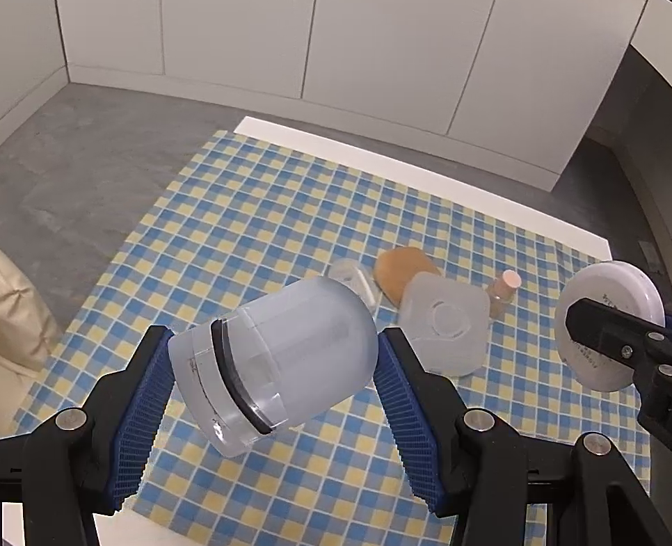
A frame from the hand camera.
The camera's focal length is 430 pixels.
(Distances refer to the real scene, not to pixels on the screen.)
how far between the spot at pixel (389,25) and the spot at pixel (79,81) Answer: about 113.6 cm
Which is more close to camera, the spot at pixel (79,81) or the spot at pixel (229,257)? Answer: the spot at pixel (229,257)
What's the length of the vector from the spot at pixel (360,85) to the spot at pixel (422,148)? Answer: about 29.2 cm
